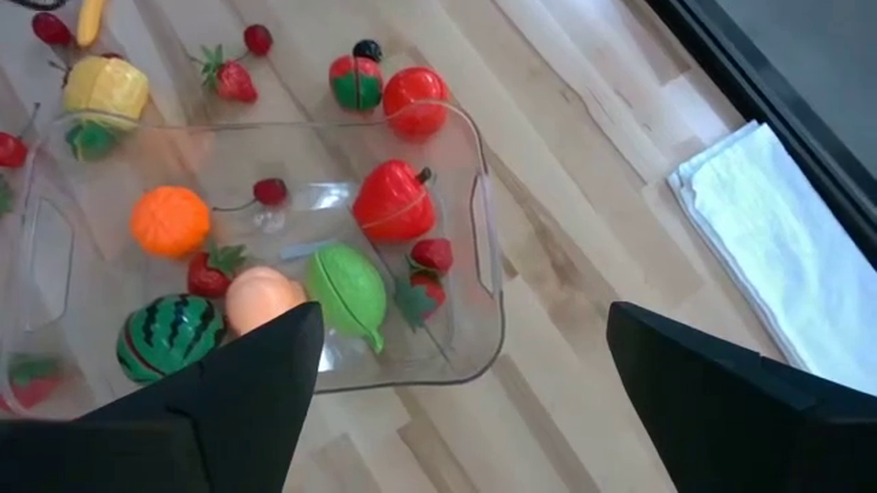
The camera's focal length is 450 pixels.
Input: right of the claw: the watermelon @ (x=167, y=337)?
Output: Nope.
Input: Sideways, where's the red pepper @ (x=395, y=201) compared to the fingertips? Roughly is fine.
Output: 0.04 m to the left.
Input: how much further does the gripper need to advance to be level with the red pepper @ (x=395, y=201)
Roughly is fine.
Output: 0.20 m.
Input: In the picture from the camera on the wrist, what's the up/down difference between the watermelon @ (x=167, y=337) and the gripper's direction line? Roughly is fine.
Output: 0.09 m down.
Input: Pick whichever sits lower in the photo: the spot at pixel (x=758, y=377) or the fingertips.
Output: The spot at pixel (x=758, y=377).
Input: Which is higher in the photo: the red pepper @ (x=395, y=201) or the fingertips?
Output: The red pepper @ (x=395, y=201).
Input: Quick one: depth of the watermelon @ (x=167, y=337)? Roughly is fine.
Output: 0.27 m.
